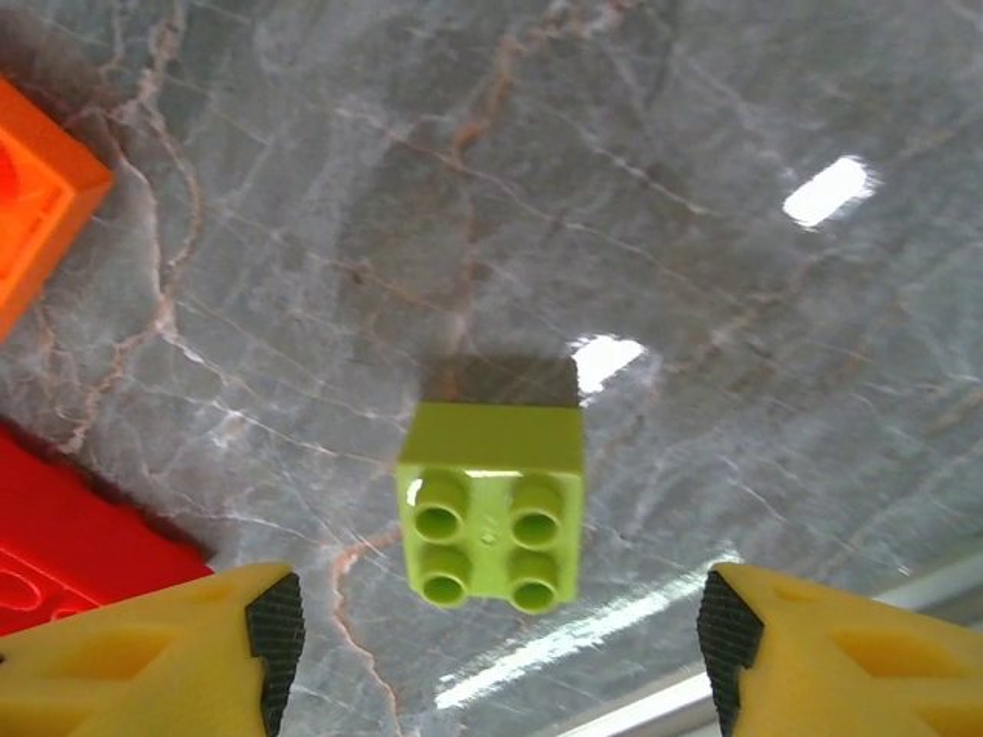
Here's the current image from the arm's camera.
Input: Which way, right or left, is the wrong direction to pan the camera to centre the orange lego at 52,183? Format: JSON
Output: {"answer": "right"}
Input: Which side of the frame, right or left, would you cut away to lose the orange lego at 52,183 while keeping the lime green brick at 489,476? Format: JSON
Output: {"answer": "left"}
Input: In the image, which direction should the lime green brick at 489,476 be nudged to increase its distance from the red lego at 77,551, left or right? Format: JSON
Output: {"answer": "right"}
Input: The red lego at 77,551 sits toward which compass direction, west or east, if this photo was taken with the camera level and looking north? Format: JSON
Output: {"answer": "west"}
